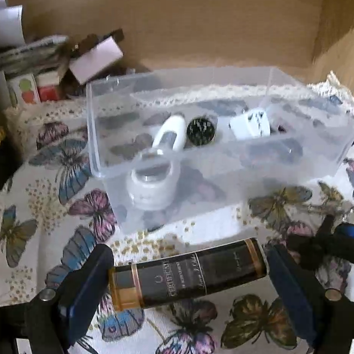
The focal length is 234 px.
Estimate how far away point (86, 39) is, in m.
0.247
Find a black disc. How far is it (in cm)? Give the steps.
Pixel: (200, 129)
Opposite edges: (186, 131), (215, 131)
Size in pixels = 215 - 186 = 29 px
Actual size ≈ 3.3 cm
Depth = focal length × actual size / size in pixels = 234 × 3.3 / 29 = 26.6 cm
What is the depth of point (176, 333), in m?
0.129
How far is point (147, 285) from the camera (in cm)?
9.9
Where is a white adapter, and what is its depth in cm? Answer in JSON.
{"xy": [250, 123], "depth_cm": 24.2}
